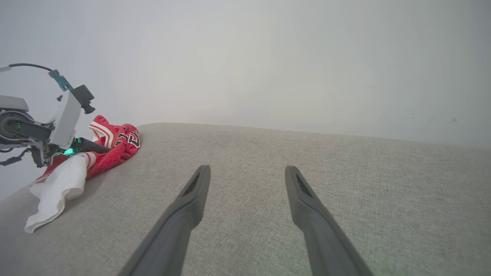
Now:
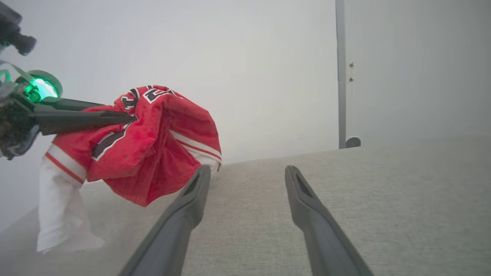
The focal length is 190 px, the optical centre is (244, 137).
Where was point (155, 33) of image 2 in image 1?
out of view
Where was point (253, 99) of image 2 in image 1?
[388, 47]
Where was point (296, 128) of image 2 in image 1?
[443, 107]
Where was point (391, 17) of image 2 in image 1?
out of view
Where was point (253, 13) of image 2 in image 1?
out of view
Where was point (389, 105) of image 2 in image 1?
out of view
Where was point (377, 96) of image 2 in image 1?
out of view
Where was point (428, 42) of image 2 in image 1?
out of view
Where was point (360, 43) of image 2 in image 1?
out of view
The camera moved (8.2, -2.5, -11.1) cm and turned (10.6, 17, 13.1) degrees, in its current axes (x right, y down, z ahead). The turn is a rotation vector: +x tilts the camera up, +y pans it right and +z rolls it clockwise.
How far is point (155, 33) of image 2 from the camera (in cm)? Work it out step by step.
Same point in image 1: out of view, so can't triangulate
Depth by eye ≈ 46.5 cm
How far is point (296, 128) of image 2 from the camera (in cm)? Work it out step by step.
Same point in image 1: (443, 107)
Lens distortion: too large to triangulate
Depth by eye ≈ 51.5 cm
